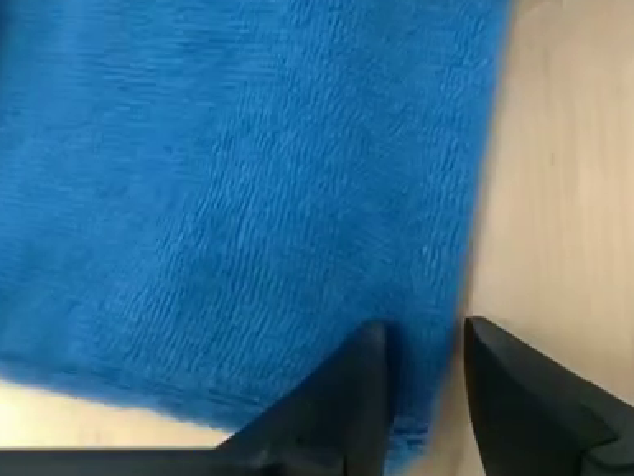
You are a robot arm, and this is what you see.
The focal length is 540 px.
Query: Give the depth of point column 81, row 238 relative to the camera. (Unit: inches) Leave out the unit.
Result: 5.5
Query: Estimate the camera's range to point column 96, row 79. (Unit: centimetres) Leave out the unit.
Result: 14.2
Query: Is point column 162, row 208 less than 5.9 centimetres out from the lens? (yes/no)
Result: no
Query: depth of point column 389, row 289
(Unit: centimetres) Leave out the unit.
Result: 11.3
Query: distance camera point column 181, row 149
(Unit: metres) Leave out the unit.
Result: 0.131
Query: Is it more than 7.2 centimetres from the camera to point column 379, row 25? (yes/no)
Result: yes
